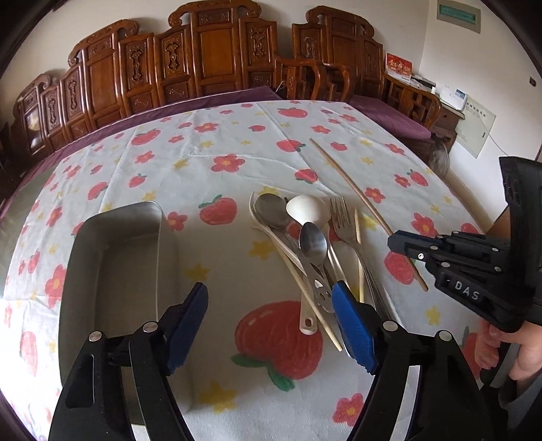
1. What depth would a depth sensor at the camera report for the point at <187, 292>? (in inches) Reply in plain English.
The camera's distance to the point at <187, 292> comes out to 7.5 inches.
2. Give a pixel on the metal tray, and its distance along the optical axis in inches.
<115, 258>, 8.1 inches
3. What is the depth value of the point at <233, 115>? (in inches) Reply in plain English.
The point at <233, 115> sits 18.3 inches from the camera.
